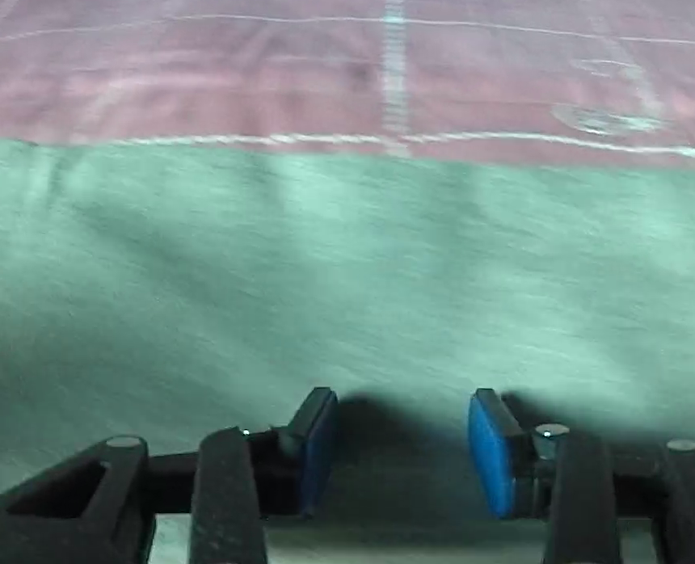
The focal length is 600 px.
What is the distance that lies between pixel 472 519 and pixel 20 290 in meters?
0.157

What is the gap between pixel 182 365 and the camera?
164 millimetres

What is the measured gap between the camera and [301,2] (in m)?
0.360

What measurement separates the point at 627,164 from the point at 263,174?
166mm

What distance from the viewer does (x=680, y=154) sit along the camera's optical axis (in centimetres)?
25.9

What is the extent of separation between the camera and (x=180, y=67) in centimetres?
30.3

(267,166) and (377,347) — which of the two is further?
(267,166)

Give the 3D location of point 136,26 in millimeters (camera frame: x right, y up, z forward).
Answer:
(-139, 161, 341)

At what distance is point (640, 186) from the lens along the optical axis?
209mm

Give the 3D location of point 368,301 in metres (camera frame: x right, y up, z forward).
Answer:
(0.006, -0.006, 0.177)

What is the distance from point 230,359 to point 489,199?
0.104 meters

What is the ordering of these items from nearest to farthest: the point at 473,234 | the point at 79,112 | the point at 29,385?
the point at 29,385 < the point at 473,234 < the point at 79,112

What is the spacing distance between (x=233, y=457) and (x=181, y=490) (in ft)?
0.039

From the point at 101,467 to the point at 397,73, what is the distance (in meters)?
0.262

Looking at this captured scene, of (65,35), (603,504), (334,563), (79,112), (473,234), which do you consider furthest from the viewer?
(65,35)

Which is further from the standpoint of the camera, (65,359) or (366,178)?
(366,178)

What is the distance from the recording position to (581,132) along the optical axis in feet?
0.878

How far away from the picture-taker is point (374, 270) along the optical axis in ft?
0.606

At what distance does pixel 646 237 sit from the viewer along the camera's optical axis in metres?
0.192

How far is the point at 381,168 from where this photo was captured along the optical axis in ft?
0.706

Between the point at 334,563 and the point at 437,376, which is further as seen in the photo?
the point at 437,376

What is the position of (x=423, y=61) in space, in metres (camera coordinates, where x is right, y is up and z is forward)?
(0.040, 0.121, 0.309)

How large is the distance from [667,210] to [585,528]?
0.572ft
